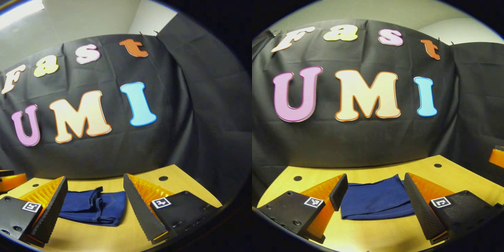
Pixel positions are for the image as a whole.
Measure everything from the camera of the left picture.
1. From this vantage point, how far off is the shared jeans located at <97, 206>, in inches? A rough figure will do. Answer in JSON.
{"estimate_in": 13}
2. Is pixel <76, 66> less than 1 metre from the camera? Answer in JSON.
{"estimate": true}
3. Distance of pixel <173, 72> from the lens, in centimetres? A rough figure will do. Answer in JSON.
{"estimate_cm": 80}
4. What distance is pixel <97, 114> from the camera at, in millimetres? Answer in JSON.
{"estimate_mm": 677}
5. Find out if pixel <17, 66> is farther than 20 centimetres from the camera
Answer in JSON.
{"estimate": true}
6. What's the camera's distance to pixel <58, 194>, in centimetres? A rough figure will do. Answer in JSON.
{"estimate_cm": 8}
